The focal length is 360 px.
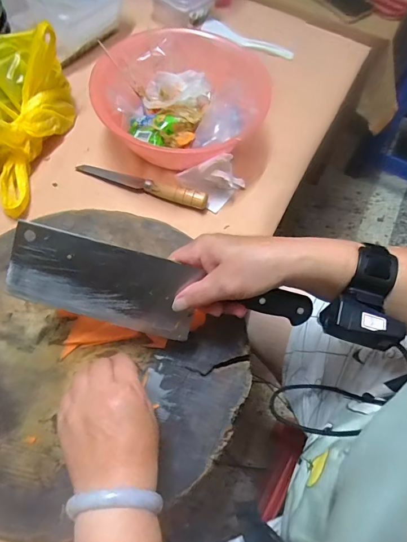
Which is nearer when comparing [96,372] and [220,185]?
[96,372]

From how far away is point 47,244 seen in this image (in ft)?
1.105

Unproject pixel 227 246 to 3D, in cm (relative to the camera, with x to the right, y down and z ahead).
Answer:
(2.2, -2.2, 33.0)

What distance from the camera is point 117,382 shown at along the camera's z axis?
1.065 ft

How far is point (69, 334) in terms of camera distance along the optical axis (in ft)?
1.315

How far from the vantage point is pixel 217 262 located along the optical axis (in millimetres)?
332

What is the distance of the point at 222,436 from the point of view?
1.232ft

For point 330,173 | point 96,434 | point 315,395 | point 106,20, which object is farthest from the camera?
point 330,173

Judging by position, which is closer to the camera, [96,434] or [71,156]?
[96,434]

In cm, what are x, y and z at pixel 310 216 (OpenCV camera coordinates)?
(43.1, -21.9, 146.9)

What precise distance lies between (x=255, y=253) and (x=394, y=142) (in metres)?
1.656

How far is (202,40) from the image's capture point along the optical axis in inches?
22.27

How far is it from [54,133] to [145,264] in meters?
0.352

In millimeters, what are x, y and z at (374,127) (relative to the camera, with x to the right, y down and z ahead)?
(392, -331, 838)

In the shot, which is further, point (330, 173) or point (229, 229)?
point (330, 173)

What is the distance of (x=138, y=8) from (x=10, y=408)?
72.1 centimetres

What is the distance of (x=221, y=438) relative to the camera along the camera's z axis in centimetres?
37.5

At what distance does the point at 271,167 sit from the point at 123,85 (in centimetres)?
25.7

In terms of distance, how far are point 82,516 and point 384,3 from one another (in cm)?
102.7

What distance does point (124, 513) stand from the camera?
26.0cm

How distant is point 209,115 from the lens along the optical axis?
0.572m

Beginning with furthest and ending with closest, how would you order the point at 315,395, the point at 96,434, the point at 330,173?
the point at 330,173 > the point at 315,395 > the point at 96,434

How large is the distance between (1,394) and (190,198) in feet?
1.102
